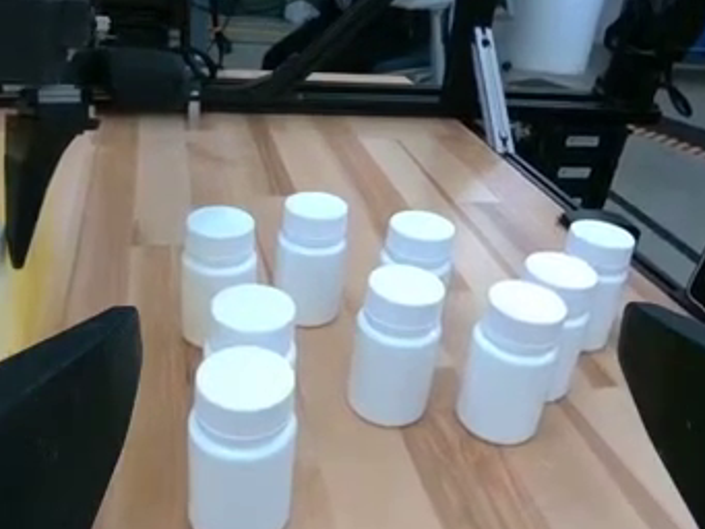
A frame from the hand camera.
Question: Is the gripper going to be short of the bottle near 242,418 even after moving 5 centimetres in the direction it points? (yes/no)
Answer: yes

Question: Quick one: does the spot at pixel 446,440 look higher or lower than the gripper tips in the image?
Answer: lower

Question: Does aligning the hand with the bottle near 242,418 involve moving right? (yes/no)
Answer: no

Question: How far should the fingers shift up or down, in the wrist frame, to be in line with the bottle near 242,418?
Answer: down by 8.6 centimetres

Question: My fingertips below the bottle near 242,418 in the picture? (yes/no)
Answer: no

